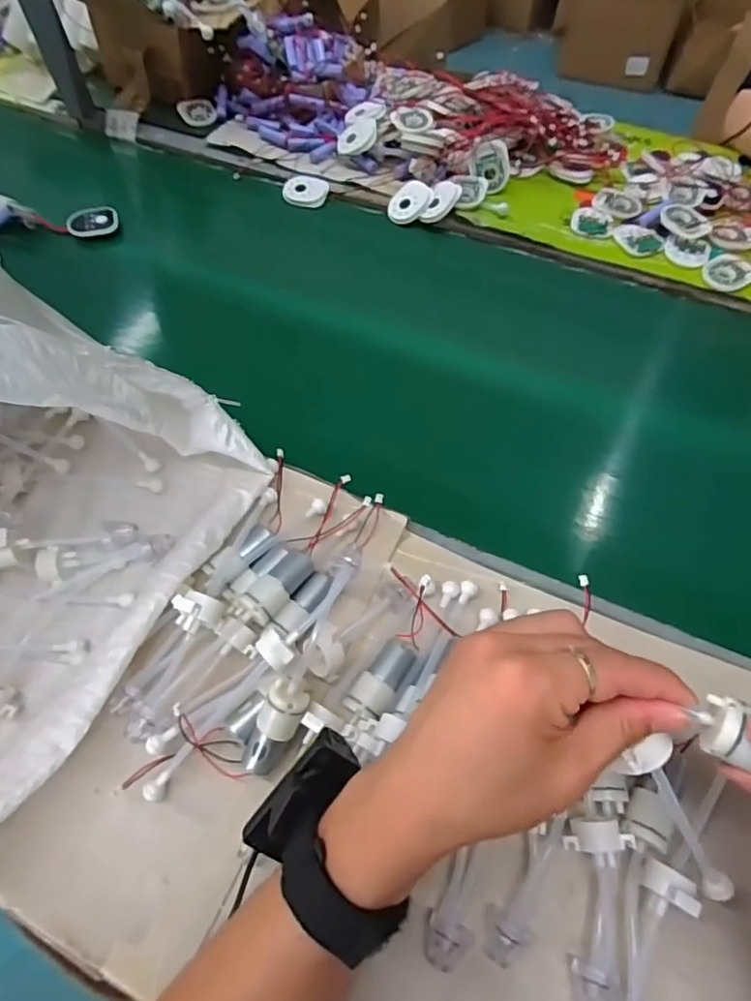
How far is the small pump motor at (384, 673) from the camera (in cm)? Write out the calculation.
Opposite edges: (404, 641), (362, 712)
Real size: about 5.8 cm
Size in the image = sqrt((404 - 362)^2 + (712 - 641)^2) = 82 px
Focal length: about 550 px
Depth = focal length * real size / size in the image = 550 * 5.8 / 82 = 38.9 cm
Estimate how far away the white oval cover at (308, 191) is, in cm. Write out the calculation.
Opposite edges: (281, 191), (329, 191)
Real size: about 6.2 cm
Size in the image = 329 - 281 = 48 px
Depth = focal length * real size / size in the image = 550 * 6.2 / 48 = 71.0 cm
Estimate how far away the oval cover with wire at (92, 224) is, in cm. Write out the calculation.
Opposite edges: (65, 227), (119, 219)
Real size: about 6.7 cm
Size in the image = sqrt((119 - 65)^2 + (227 - 219)^2) = 55 px
Depth = focal length * real size / size in the image = 550 * 6.7 / 55 = 67.0 cm
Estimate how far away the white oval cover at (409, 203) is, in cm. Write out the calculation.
Opposite edges: (425, 183), (392, 222)
Real size: about 6.3 cm
Size in the image = sqrt((425 - 392)^2 + (222 - 183)^2) = 51 px
Depth = focal length * real size / size in the image = 550 * 6.3 / 51 = 67.9 cm
